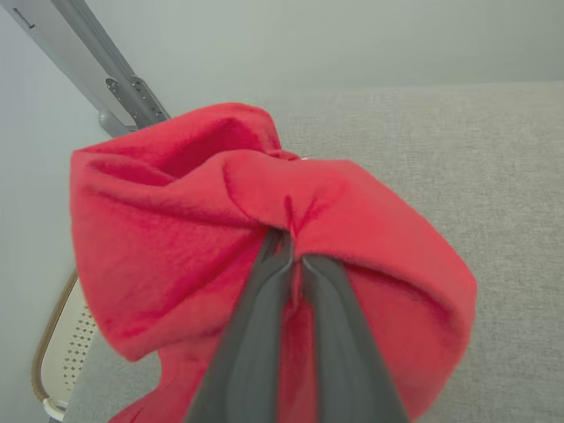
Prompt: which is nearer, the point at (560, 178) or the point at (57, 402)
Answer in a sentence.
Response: Looking at the point at (560, 178) and the point at (57, 402), what sits nearer the lens is the point at (560, 178).

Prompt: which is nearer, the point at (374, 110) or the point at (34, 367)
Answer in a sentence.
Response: Looking at the point at (374, 110) and the point at (34, 367), what sits nearer the lens is the point at (374, 110).

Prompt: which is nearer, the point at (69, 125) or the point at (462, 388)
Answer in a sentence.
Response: Looking at the point at (69, 125) and the point at (462, 388), what sits nearer the lens is the point at (462, 388).

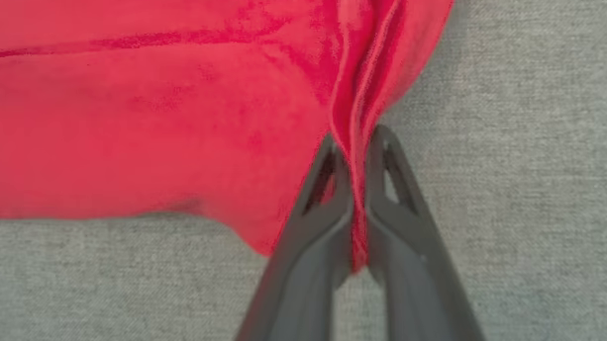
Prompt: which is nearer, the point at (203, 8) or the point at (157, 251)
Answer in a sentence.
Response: Looking at the point at (203, 8) and the point at (157, 251), what sits nearer the lens is the point at (203, 8).

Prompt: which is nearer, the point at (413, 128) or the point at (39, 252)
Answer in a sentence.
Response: Looking at the point at (413, 128) and the point at (39, 252), what sits nearer the lens is the point at (413, 128).

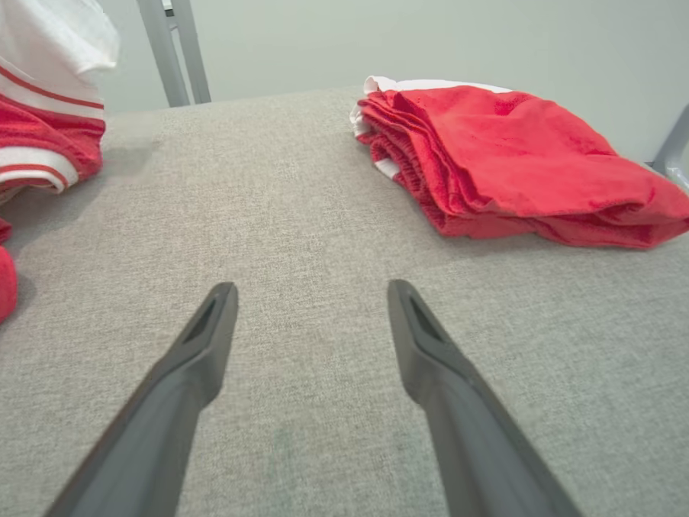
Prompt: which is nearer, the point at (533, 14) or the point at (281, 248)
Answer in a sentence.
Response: Looking at the point at (533, 14) and the point at (281, 248), what sits nearer the lens is the point at (281, 248).

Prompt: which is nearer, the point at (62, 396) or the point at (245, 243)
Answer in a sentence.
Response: Looking at the point at (62, 396) and the point at (245, 243), what sits nearer the lens is the point at (62, 396).

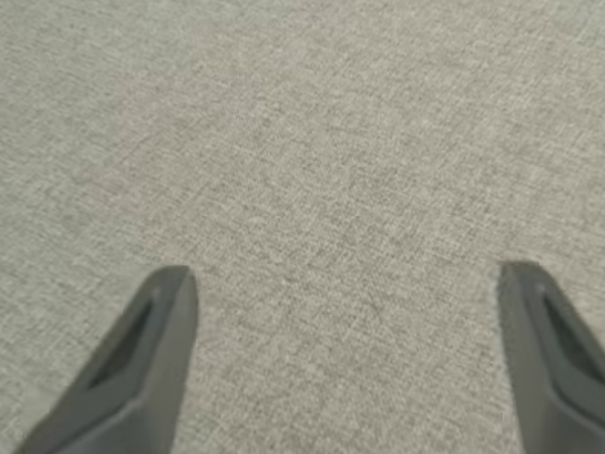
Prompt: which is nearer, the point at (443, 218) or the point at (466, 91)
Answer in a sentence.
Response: Looking at the point at (443, 218) and the point at (466, 91), what sits nearer the lens is the point at (443, 218).

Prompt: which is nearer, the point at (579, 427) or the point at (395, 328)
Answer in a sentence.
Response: Looking at the point at (579, 427) and the point at (395, 328), what sits nearer the lens is the point at (579, 427).

